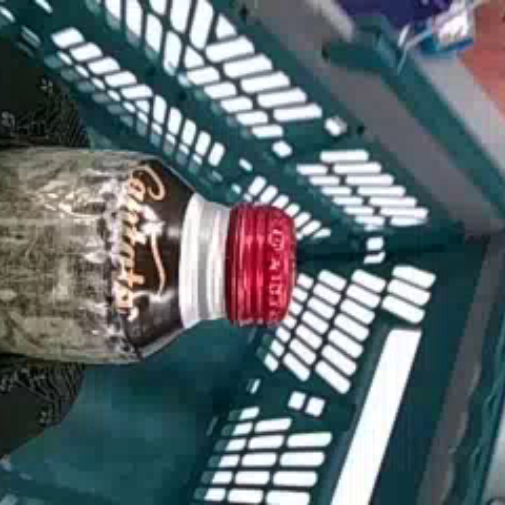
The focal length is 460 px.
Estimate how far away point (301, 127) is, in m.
0.288
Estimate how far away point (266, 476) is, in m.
0.356
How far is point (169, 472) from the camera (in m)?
0.404
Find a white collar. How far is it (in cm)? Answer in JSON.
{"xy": [203, 259], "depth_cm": 14.7}
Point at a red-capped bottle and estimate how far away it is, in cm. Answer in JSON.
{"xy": [19, 253], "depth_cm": 14.0}
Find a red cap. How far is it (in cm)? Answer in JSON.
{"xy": [261, 261], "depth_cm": 14.7}
